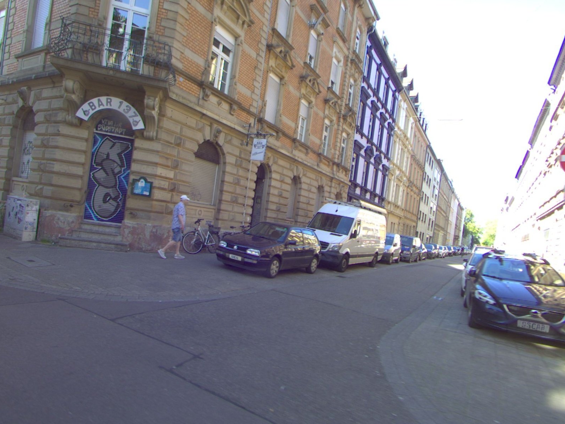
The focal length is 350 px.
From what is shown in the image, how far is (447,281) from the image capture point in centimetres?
1613

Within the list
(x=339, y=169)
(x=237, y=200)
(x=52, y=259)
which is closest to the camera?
(x=52, y=259)

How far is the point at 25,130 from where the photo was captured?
1113 centimetres

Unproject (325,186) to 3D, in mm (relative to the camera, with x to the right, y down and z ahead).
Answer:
(2601, -1460, 21146)

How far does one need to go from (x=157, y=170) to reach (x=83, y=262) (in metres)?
3.41

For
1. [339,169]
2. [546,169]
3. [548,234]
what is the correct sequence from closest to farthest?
[339,169] < [548,234] < [546,169]

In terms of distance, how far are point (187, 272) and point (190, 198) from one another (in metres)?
4.08

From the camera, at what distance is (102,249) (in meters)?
9.37

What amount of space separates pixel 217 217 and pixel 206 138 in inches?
110

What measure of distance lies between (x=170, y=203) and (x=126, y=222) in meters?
1.40

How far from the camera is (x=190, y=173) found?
11.3 meters

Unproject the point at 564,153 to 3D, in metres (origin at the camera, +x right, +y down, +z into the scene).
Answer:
(4.14, -0.82, 5.25)

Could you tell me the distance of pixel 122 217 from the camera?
33.8 ft

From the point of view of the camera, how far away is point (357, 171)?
84.6ft

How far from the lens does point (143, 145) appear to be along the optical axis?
10069 mm

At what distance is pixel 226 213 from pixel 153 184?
360 centimetres

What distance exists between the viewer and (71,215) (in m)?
9.58

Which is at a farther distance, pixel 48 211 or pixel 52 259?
pixel 48 211

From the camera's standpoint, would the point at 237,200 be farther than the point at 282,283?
Yes

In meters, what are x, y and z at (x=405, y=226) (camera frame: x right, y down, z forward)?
(15.10, 1.70, 43.02)

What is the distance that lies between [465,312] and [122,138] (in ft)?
34.0

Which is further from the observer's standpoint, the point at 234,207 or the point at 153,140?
the point at 234,207

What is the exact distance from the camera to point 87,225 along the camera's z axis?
9785mm
